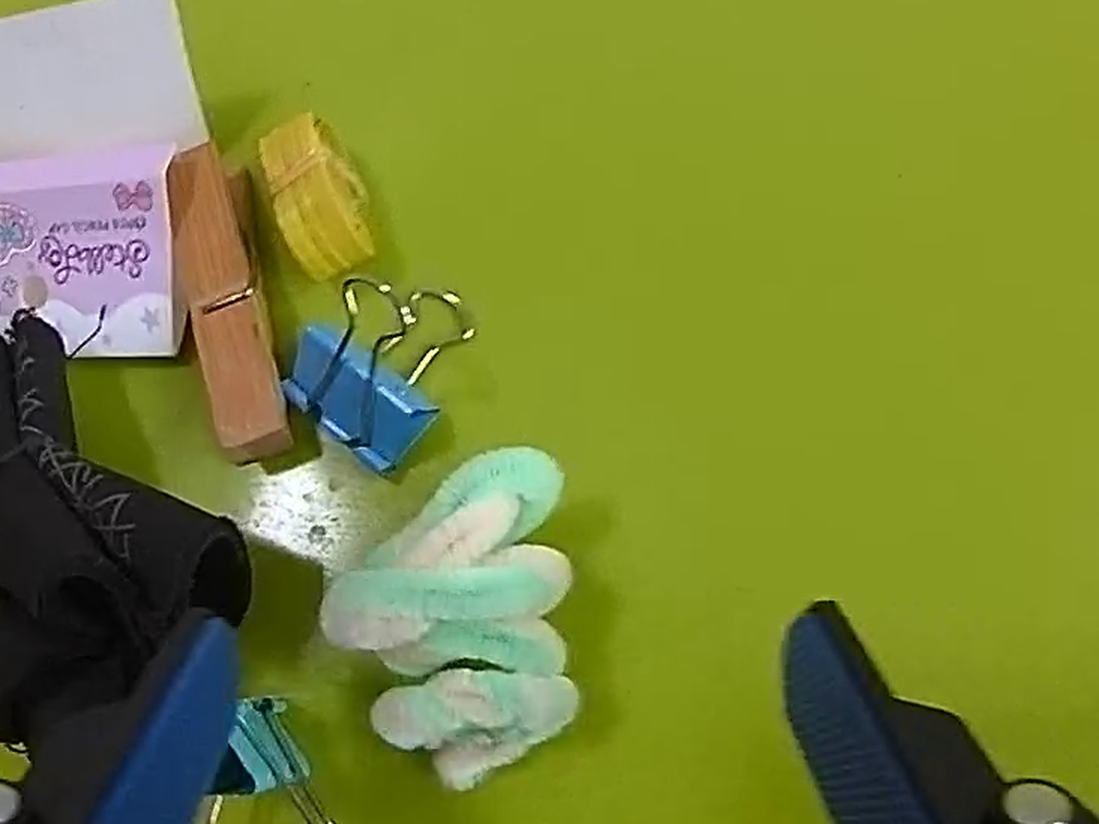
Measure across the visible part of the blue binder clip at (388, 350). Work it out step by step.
Actual size ≈ 3.3 cm
Edge pixels: (326, 431), (436, 290)
Size in the image = √((436 - 326)² + (431 - 290)²) = 179 px
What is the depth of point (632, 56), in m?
0.18
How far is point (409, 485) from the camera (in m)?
0.16
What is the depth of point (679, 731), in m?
0.14
